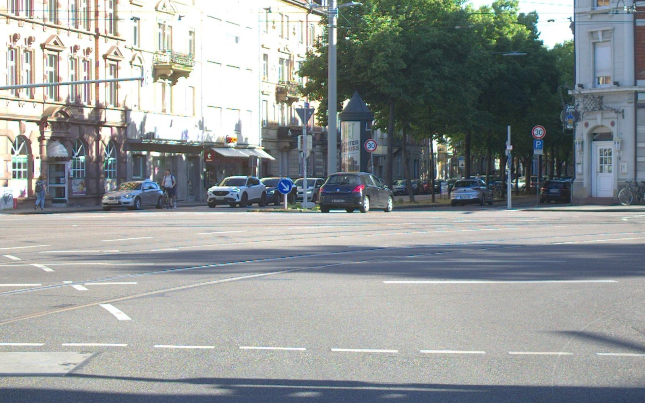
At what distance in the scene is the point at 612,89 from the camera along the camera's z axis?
58.3m

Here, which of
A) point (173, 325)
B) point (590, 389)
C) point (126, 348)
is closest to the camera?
point (590, 389)

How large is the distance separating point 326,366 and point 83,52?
62.4 metres

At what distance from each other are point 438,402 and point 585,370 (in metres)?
1.86

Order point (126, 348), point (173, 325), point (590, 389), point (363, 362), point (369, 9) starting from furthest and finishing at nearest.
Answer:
point (369, 9)
point (173, 325)
point (126, 348)
point (363, 362)
point (590, 389)

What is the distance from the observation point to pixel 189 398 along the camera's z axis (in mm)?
8701

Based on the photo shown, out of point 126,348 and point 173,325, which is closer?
point 126,348

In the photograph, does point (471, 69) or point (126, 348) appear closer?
point (126, 348)

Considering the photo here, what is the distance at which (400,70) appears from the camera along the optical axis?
67667 millimetres

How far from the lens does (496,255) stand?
21688 mm

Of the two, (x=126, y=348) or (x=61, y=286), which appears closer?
(x=126, y=348)

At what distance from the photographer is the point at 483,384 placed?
9.60 m

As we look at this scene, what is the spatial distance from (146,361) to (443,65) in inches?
2354

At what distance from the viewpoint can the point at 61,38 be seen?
68.4 metres

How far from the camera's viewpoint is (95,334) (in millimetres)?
11732

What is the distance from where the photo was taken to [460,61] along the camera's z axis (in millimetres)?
68666

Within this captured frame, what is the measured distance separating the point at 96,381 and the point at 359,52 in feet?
199

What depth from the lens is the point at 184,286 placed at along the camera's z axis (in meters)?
16.2

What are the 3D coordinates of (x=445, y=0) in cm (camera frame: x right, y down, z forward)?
(613, -994, 6841)

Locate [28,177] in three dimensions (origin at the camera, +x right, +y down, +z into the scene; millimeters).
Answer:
(-13989, -1122, 65723)

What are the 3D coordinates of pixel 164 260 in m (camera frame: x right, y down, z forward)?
(-2.32, 0.87, 20.35)

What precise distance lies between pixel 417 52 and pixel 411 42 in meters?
3.41

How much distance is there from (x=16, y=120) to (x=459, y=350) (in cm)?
5525
